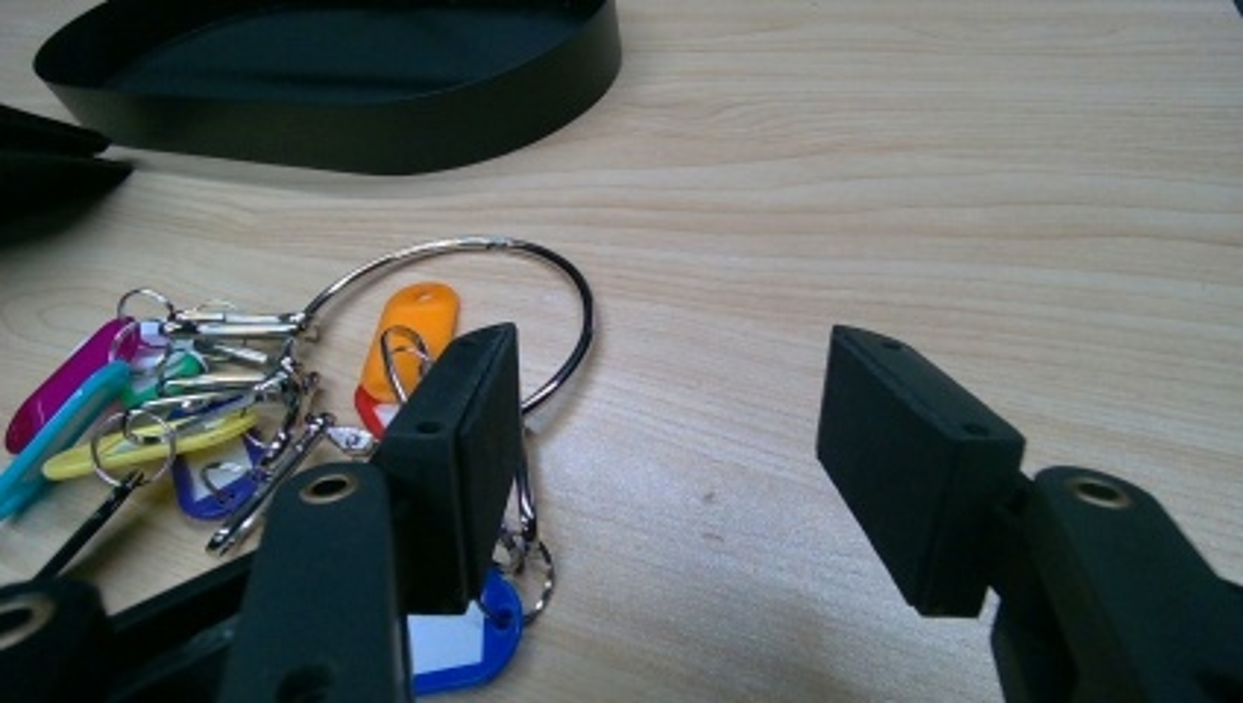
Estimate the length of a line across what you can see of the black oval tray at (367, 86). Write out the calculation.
Real size ≈ 24.1 cm
Opposite edges: (54, 87), (605, 87)
Size in pixels = 605 − 54 = 551 px
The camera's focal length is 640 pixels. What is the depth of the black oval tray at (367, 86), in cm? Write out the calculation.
Depth = focal length × real size ÷ size in pixels = 640 × 24.1 ÷ 551 = 28.0 cm
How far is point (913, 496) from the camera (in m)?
0.08
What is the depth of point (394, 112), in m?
0.22
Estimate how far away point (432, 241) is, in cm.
21.4
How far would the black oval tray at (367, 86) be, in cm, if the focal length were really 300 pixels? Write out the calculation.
Depth = focal length × real size ÷ size in pixels = 300 × 24.1 ÷ 551 = 13.1 cm
